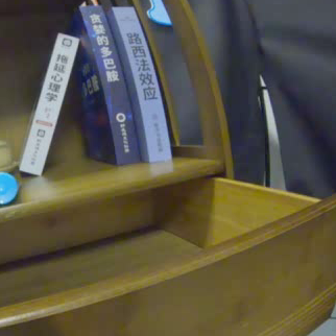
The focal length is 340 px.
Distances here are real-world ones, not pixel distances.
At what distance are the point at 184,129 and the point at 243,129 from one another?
0.831 feet

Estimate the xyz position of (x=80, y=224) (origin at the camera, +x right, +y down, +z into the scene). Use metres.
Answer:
(-0.117, 0.087, 0.440)

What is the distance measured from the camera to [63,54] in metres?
0.47

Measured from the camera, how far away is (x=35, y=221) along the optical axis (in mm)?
406

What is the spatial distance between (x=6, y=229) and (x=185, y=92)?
0.64 m

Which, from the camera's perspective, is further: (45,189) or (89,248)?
(89,248)

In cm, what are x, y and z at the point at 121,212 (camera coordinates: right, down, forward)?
(-6.5, 7.0, 47.2)

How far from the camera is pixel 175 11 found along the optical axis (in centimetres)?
39.8

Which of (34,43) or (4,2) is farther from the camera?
(34,43)

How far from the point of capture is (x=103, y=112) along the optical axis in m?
0.47

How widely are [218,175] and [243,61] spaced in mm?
780

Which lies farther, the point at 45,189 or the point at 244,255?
the point at 45,189

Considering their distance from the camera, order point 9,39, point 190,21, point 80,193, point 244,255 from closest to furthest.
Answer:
point 244,255 < point 80,193 < point 190,21 < point 9,39

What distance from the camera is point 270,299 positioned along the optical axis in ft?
0.65

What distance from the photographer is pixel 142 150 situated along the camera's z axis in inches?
17.99

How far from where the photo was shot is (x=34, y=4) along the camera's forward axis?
0.56m

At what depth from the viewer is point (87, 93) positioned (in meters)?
0.52

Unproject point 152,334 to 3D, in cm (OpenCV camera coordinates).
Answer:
(-0.1, 9.0, 15.0)

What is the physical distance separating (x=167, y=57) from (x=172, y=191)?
1.722 feet

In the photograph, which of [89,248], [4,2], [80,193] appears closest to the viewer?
[80,193]

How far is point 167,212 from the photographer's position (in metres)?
0.47

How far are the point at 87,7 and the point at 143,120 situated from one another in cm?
20.6

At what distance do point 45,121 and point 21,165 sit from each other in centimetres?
8.1
